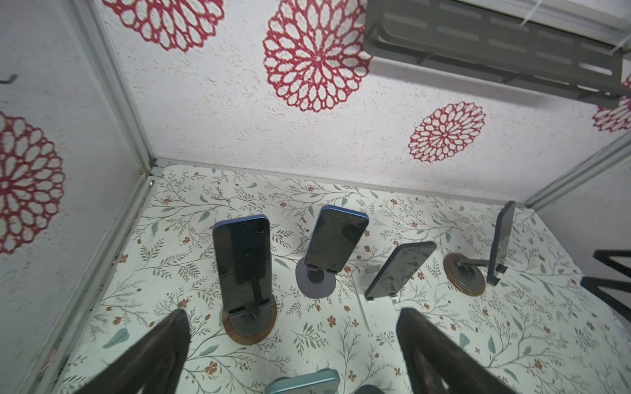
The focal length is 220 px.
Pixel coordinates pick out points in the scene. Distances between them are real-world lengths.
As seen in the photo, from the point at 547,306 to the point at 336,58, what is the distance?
2.284 ft

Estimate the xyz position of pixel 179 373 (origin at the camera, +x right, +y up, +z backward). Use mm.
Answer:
(-33, -48, -64)

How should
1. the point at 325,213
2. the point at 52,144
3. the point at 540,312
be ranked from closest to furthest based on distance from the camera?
the point at 325,213, the point at 52,144, the point at 540,312

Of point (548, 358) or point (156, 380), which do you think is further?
point (548, 358)

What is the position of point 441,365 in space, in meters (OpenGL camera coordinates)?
(0.042, -0.046, -0.064)

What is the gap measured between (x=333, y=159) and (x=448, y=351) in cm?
55.6

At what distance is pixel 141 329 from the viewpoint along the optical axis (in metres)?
0.347

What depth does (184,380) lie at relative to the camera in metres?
0.064

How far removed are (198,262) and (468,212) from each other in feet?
2.408

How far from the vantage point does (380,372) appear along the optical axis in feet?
1.217

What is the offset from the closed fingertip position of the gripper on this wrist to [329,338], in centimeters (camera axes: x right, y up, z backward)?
(5.9, -18.5, -29.5)

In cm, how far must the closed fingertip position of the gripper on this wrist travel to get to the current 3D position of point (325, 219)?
23.2

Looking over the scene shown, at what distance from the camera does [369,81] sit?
454 mm

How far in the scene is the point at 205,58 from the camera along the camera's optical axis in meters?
0.414

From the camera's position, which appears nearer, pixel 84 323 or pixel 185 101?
pixel 84 323

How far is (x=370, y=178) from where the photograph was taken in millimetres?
663

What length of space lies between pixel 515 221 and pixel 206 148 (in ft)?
2.979

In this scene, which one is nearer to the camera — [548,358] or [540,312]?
[548,358]

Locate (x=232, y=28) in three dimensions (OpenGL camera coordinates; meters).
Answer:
(-0.110, 0.270, -0.381)

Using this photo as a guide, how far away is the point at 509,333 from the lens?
449 mm

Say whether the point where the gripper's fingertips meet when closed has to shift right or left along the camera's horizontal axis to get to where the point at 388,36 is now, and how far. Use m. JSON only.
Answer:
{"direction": "right", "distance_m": 0.121}

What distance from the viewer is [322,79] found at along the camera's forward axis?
0.449m

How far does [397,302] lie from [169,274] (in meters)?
0.443

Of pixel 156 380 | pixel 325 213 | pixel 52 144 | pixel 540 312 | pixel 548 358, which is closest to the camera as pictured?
pixel 156 380

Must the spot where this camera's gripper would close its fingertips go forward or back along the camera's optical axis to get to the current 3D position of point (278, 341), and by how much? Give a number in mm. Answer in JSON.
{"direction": "forward", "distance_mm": 278}

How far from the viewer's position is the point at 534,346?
443mm

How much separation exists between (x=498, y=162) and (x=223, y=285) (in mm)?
773
